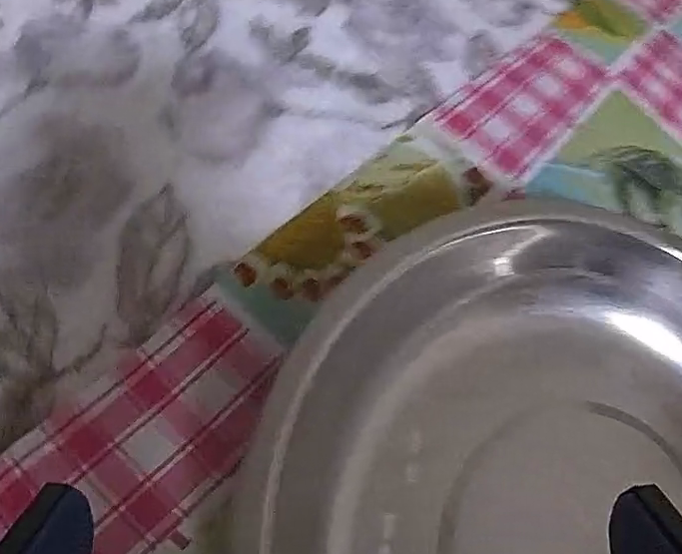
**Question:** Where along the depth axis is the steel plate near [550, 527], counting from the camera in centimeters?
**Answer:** 17.5 cm

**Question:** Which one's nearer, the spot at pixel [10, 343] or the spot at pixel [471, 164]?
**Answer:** The spot at pixel [10, 343]

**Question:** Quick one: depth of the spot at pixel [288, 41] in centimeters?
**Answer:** 26.5 cm

